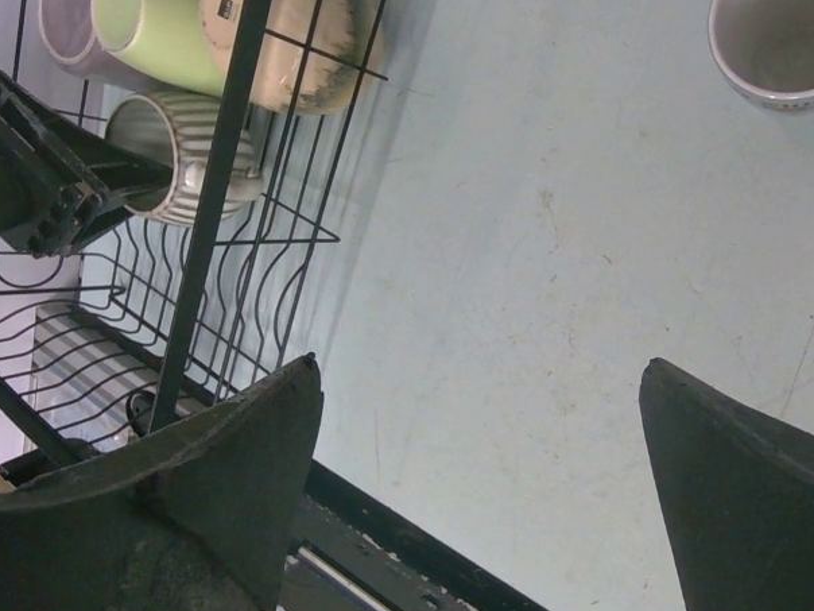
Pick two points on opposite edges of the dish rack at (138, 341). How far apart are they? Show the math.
Real size: about 36.8 cm
Edge pixels: (0, 407), (379, 73)
Size in the image = sqrt((379 - 0)^2 + (407 - 73)^2) = 505 px
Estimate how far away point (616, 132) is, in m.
0.35
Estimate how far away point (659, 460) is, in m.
0.13
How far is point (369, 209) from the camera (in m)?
0.44
